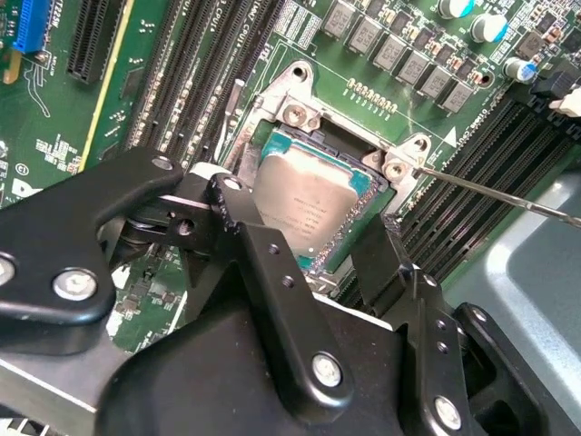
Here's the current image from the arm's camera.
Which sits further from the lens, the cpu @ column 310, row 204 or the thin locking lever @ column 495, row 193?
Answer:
The cpu.
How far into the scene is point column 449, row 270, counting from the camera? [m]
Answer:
0.176 m.
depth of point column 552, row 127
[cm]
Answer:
13.5 cm.
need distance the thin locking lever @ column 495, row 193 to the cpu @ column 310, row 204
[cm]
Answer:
6.5 cm.
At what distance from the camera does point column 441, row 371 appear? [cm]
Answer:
7.6 cm.
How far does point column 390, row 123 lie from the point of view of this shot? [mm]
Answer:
140 mm.
